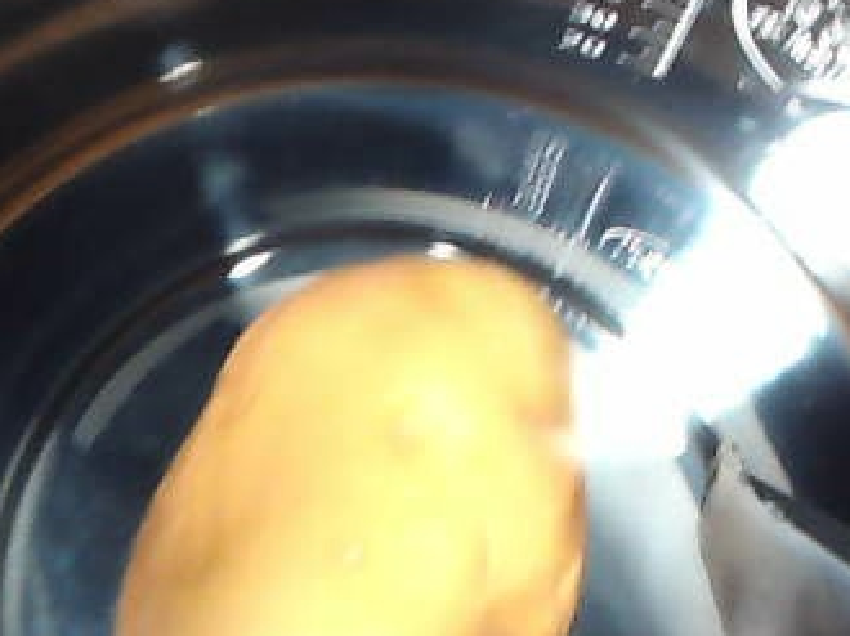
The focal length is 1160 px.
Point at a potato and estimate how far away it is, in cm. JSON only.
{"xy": [351, 585], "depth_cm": 13.7}
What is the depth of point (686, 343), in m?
0.215
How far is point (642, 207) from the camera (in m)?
0.209
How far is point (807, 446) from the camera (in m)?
0.202
